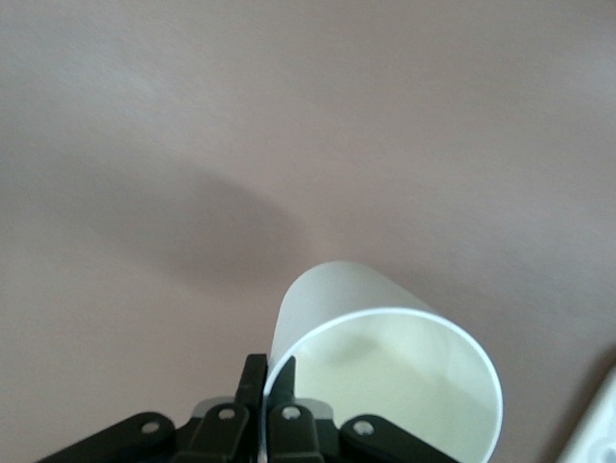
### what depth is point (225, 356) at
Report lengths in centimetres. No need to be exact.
30 centimetres or so.

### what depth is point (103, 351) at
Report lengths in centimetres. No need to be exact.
30 centimetres or so.

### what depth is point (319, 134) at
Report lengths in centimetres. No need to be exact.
28 centimetres or so.

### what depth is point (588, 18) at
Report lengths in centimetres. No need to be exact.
27 centimetres or so.

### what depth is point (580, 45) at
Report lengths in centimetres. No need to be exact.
27 centimetres or so.

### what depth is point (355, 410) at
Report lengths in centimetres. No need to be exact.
19 centimetres or so.

